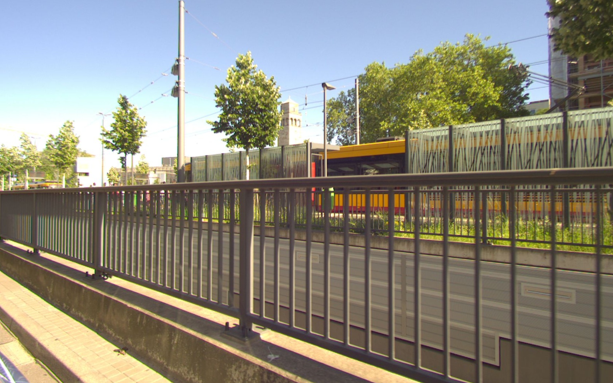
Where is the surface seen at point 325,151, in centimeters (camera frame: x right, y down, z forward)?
(74, -154, 1431)

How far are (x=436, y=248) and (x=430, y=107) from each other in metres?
33.6

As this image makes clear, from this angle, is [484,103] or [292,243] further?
[484,103]

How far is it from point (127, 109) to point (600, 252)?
20.3 meters

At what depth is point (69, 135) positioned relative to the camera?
25.6 meters

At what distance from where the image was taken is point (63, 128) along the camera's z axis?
25831 millimetres

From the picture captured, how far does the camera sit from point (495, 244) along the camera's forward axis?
6602 mm

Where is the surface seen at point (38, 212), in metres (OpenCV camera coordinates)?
(-4.01, 0.31, 5.29)

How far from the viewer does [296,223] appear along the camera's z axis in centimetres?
973

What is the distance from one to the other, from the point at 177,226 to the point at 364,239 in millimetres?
7707

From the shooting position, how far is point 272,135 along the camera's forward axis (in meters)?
12.7

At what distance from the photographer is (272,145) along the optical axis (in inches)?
501

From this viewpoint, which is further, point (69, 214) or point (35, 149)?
point (35, 149)

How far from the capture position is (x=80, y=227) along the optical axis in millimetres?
4280

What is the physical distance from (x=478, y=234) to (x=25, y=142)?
3820cm

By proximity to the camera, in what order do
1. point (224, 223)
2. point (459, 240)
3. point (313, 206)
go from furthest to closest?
1. point (313, 206)
2. point (224, 223)
3. point (459, 240)

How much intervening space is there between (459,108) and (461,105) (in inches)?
13.1

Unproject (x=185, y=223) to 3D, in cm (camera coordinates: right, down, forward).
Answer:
(-430, 109, 1280)

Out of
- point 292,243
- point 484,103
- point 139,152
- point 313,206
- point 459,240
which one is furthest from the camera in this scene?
point 484,103

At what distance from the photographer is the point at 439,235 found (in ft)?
25.5

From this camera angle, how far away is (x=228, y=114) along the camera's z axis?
506 inches

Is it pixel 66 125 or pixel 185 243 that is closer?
pixel 185 243

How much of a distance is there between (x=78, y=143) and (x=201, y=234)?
2015 centimetres
